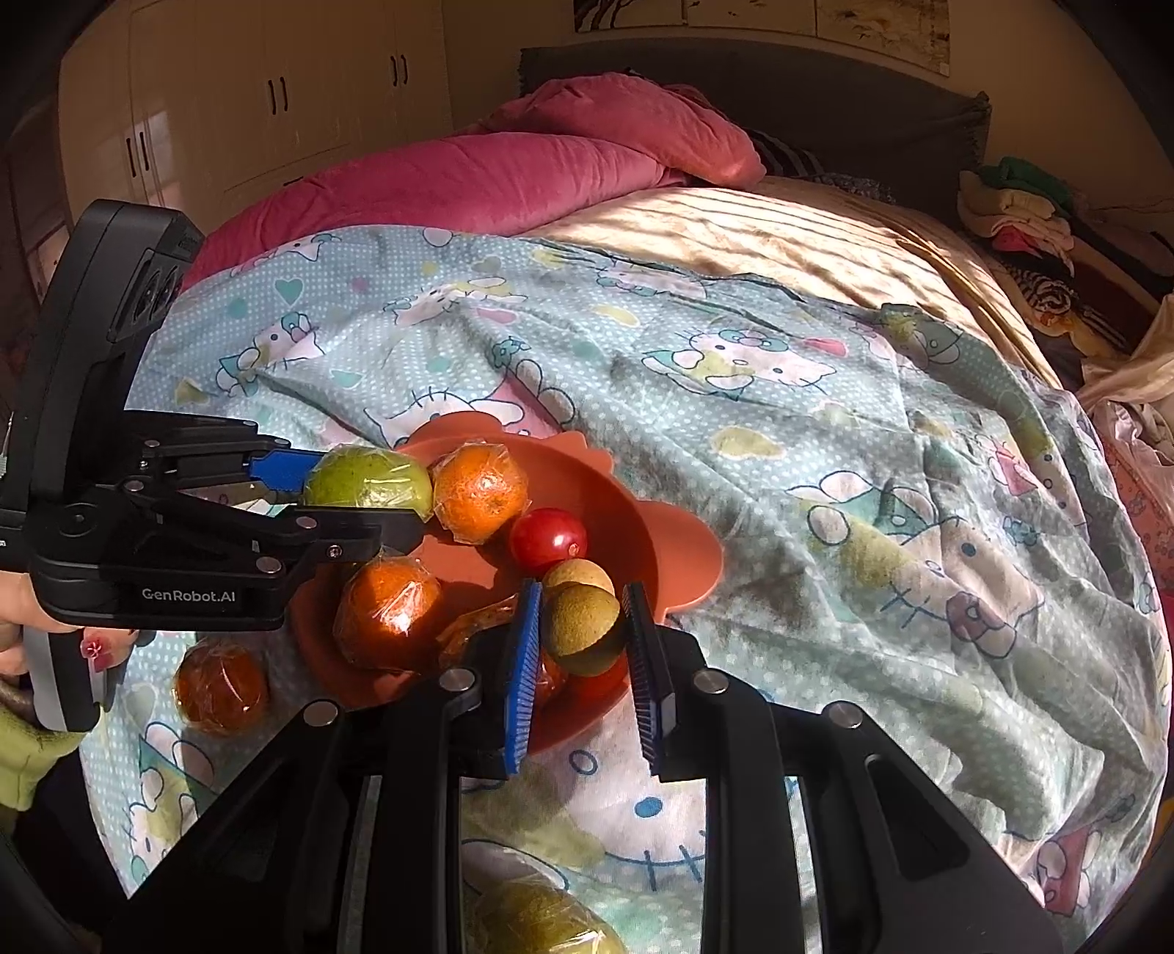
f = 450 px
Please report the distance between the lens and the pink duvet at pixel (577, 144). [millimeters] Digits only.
583
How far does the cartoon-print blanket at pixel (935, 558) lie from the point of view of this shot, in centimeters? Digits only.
14.6
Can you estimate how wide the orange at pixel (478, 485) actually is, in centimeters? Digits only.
3.8
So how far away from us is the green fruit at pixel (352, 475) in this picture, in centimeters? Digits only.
15.6
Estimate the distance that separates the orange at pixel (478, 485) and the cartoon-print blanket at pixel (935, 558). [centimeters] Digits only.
19.4
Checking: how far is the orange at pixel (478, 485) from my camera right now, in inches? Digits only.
6.7
